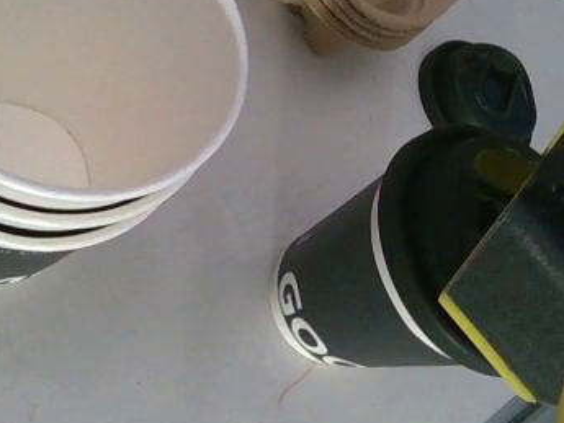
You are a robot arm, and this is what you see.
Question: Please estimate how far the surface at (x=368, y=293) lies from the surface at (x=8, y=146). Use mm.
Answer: Roughly 139 mm

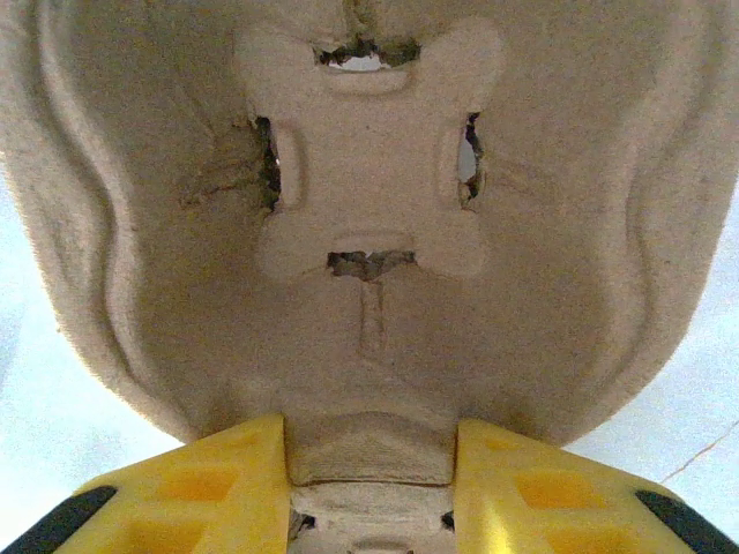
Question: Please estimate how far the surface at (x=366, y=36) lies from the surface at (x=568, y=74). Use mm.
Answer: Roughly 42 mm

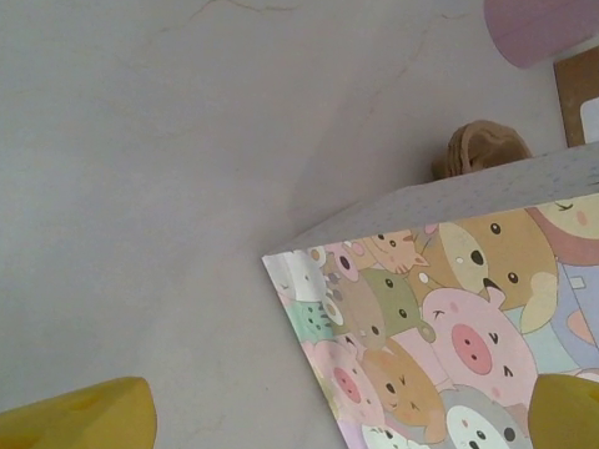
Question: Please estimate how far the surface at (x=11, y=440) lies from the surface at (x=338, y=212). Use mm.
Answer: Roughly 335 mm

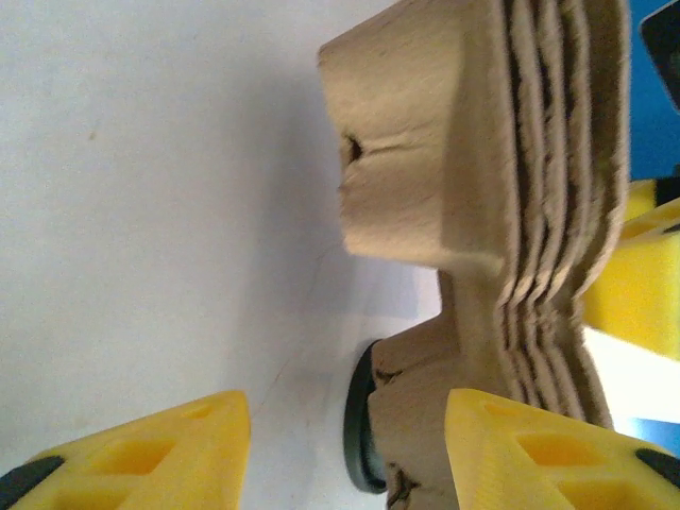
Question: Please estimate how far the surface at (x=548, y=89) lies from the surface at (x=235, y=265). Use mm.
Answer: Roughly 114 mm

